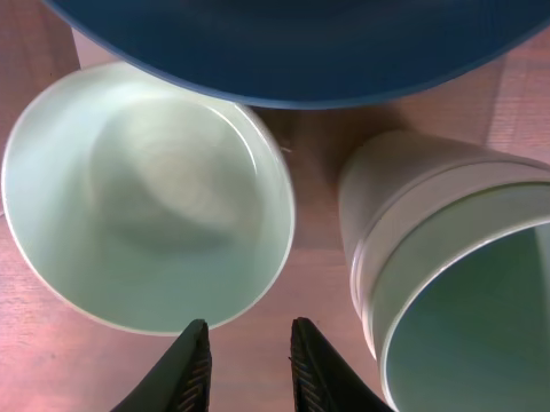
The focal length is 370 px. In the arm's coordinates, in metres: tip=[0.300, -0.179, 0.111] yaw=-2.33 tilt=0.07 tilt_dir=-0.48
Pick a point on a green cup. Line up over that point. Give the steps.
Green cup: at (147, 183)
Going straight down, the gripper lands at: (257, 187)
Gap right in the image ≈ -0.061 m
Gap up in the image ≈ 0.000 m
Image right, in the arm's axes = (cos(yaw), sin(yaw)) = (cos(-2.33), sin(-2.33)) = (-0.688, -0.725)
Image up, in the arm's axes = (-sin(yaw), cos(yaw)) = (0.725, -0.688)
Move = gap right × image right + gap up × image up = -0.061 × (-0.688, -0.725) + 0.000 × (0.725, -0.688) = (0.042, 0.044) m
Target = tip + move = (0.300, -0.179) + (0.042, 0.044) = (0.342, -0.135) m
Length of the move = √(0.042² + 0.044²) = 0.061 m
Lined up already (within 0.02 m)? 0.061 ≥ 0.02, so no
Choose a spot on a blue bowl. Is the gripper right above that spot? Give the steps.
Blue bowl: at (269, 53)
Going straight down, the gripper lands at: (257, 187)
Gap right in the image ≈ 0.005 m
Gap up in the image ≈ 0.068 m
Image right, in the arm's axes = (cos(yaw), sin(yaw)) = (cos(-2.33), sin(-2.33)) = (-0.688, -0.725)
Image up, in the arm's axes = (-sin(yaw), cos(yaw)) = (0.725, -0.688)
Move = gap right × image right + gap up × image up = 0.005 × (-0.688, -0.725) + 0.068 × (0.725, -0.688) = (0.046, -0.050) m
Target = tip + move = (0.300, -0.179) + (0.046, -0.050) = (0.346, -0.229) m
Length of the move = √(0.046² + (-0.050)²) = 0.068 m
Lined up (within 0.02 m)? 0.068 ≥ 0.02, so no
